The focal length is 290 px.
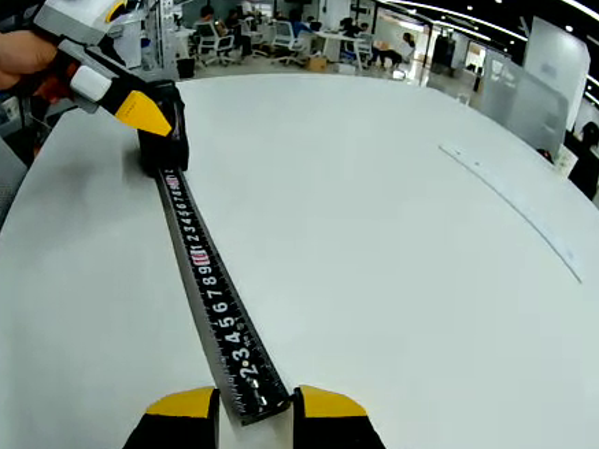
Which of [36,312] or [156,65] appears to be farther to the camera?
[156,65]

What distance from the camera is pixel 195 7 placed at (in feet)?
13.250

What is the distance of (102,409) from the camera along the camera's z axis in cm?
10.0

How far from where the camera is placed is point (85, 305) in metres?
0.143

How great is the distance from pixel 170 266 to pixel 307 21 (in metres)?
5.957

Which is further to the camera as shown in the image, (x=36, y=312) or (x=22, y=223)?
(x=22, y=223)

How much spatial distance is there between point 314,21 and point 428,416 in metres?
6.049

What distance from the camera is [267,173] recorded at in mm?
278

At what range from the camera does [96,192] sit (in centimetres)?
23.0

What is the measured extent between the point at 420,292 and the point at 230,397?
0.145 meters

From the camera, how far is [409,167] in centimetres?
33.4

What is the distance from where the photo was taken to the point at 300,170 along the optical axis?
0.290m

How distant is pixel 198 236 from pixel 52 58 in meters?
0.198

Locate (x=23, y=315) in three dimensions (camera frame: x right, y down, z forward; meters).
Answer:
(-0.186, 0.060, 0.123)

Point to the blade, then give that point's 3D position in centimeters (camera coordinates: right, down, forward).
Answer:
(214, 293), at (-4.6, 3.8, 15.1)

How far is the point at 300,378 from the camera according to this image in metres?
0.137

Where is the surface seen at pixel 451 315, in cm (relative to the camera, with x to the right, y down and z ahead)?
(11.1, 6.2, 18.1)

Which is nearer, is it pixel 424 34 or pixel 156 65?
pixel 156 65
